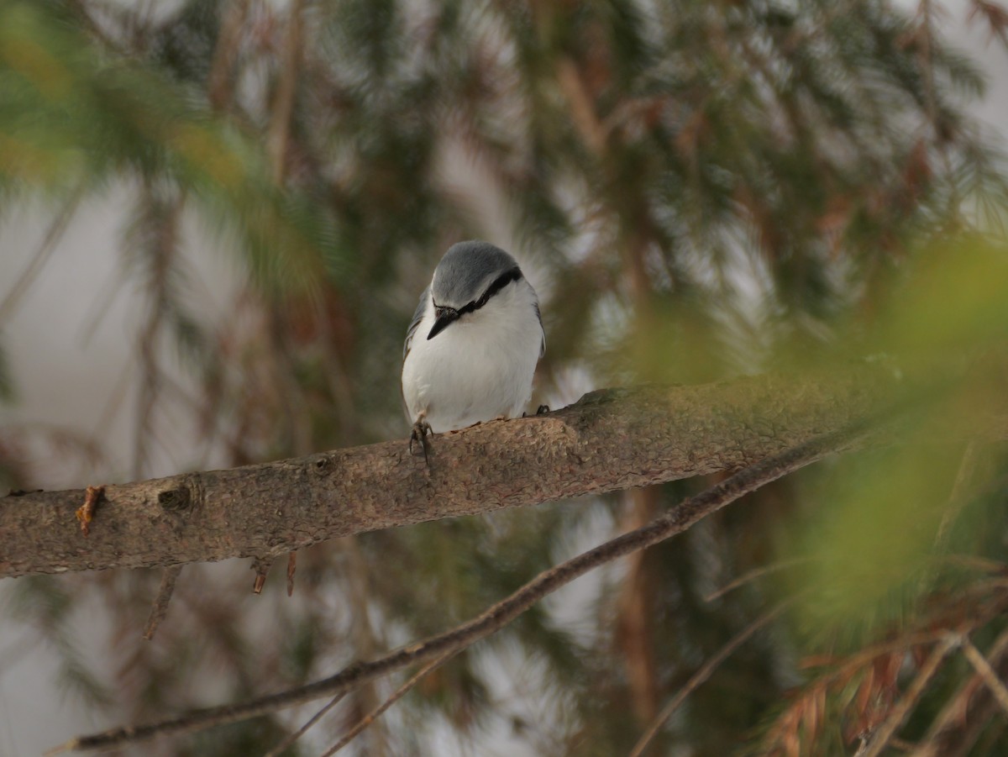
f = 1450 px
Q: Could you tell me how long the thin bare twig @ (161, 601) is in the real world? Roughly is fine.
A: 29 mm
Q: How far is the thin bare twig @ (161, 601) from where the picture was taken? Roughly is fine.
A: 528 mm
